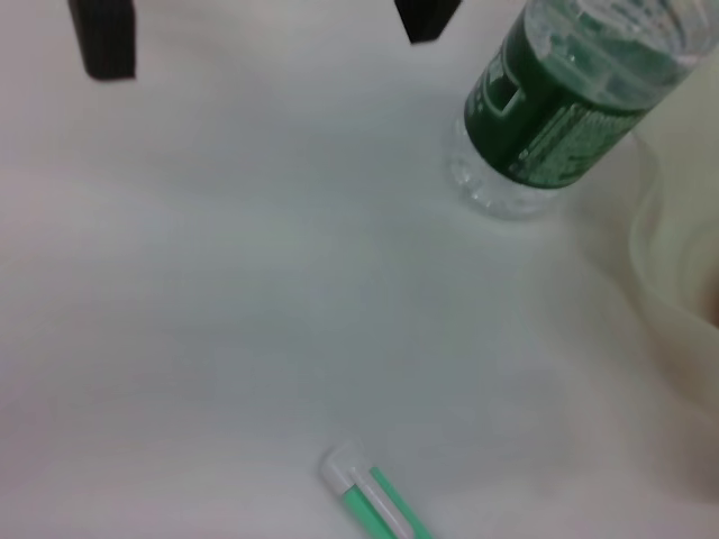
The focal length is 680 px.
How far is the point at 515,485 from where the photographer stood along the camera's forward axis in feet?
0.82

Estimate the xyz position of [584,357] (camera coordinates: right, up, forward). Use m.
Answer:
(0.090, -0.036, 0.282)

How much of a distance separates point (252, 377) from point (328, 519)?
2.13 inches

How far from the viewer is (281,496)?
22.6 cm

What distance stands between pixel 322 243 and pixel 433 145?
75 millimetres

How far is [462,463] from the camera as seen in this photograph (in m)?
0.25

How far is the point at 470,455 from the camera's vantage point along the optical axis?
0.25 m

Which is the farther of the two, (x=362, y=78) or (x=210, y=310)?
(x=362, y=78)

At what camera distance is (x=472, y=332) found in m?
0.27

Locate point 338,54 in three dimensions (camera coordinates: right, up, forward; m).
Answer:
(-0.013, 0.100, 0.313)

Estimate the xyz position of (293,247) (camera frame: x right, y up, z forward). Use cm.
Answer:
(-2.9, 0.9, 26.6)

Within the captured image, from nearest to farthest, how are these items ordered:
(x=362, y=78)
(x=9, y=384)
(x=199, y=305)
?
(x=9, y=384)
(x=199, y=305)
(x=362, y=78)

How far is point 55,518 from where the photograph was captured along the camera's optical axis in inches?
8.10

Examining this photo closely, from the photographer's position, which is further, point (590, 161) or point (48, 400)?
point (590, 161)

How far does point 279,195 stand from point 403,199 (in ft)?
0.18

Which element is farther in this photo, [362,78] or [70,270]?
[362,78]

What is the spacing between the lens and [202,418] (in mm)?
229

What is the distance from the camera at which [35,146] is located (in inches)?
9.99

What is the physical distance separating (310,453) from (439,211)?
0.12m

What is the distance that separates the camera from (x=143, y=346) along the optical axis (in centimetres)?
23.4

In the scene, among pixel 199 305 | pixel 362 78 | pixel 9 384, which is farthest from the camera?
pixel 362 78

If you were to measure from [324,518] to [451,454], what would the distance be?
2.04 inches

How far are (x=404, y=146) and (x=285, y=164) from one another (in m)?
0.06
